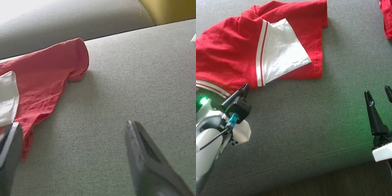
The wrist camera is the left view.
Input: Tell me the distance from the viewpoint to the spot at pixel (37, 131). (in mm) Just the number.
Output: 262
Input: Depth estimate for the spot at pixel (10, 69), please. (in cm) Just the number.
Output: 34.9
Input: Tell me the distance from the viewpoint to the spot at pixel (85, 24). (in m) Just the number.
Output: 0.661
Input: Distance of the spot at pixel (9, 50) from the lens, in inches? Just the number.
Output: 26.4
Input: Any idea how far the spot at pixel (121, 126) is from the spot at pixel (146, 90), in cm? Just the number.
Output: 5.9
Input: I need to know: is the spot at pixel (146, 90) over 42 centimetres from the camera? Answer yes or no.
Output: no
